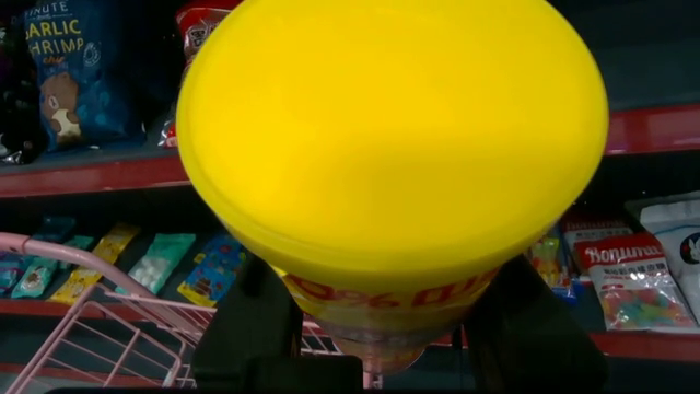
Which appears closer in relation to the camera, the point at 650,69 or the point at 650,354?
the point at 650,69

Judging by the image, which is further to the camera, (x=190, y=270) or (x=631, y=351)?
(x=190, y=270)

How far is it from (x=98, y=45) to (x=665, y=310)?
96.2cm

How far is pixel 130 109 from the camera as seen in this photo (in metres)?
0.555

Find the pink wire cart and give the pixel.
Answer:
(98, 327)

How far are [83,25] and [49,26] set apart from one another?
0.150ft

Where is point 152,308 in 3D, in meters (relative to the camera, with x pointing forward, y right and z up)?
(0.565, -0.318, -0.164)

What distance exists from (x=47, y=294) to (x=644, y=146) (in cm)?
129.2

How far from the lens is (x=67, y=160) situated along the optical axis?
0.549 meters

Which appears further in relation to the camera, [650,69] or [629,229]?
[629,229]

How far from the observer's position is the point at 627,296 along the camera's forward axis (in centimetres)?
58.6

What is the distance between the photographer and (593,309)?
60.2 cm

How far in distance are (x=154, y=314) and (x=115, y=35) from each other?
447 millimetres

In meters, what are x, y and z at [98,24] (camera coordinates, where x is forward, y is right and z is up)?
(0.528, -0.380, 0.271)

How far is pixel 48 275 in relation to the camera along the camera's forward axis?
99.3 cm

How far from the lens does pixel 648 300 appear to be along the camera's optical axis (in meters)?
0.577

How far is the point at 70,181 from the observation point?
0.538 m

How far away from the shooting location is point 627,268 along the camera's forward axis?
602 millimetres
